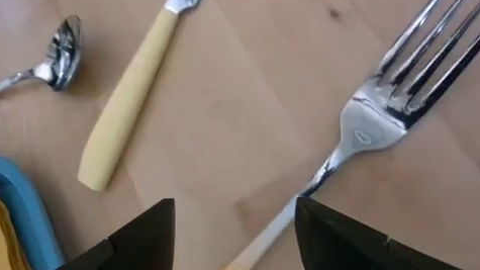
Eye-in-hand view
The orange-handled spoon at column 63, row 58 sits 192 mm from the camera.
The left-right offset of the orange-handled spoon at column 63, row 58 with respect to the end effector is 93 mm to the left.
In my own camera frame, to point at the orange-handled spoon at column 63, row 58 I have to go up.
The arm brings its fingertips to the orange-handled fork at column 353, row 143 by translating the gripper 50 mm to the right, 14 mm up and 28 mm forward.
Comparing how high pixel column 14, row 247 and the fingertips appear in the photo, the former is lower.
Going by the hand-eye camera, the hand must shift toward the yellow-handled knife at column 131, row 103 up.
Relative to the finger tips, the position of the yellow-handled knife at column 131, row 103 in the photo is higher.
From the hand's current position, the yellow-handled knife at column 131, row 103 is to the left.
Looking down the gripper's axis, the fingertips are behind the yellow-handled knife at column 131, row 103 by 82 mm.
